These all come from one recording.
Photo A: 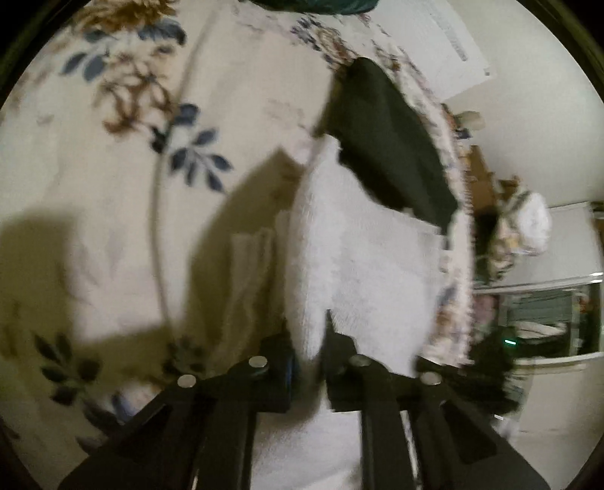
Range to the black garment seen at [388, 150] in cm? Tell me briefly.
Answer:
Depth: 24.8 centimetres.
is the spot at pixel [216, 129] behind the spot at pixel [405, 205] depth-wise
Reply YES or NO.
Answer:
NO
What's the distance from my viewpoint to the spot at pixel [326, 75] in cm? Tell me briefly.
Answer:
Around 24.3 centimetres.
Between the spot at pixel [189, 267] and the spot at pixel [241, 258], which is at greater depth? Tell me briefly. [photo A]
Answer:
The spot at pixel [241, 258] lies farther out.
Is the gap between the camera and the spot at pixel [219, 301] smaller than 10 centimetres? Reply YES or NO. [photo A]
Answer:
NO
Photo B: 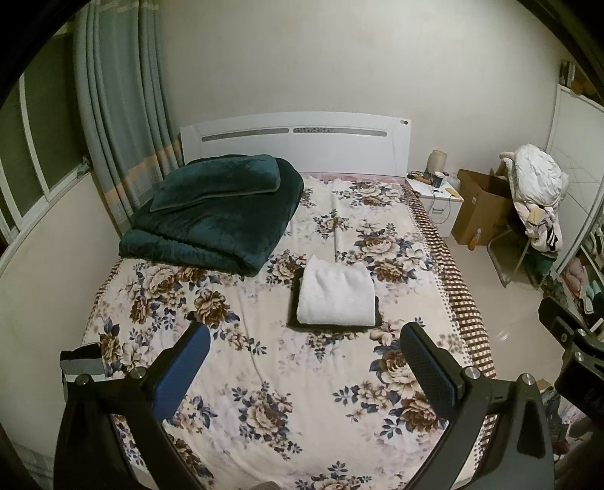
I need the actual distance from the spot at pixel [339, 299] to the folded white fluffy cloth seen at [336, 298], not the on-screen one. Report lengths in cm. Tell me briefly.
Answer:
Approximately 1.1 centimetres.
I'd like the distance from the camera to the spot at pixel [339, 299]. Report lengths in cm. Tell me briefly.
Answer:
I'd estimate 69.9 centimetres.
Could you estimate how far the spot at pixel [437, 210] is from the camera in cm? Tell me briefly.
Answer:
About 150.7 centimetres from the camera.
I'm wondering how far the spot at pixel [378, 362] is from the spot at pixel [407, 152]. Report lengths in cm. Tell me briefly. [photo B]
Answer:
roughly 152.1 centimetres
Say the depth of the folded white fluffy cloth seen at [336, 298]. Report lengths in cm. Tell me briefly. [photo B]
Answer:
About 70.3 centimetres.
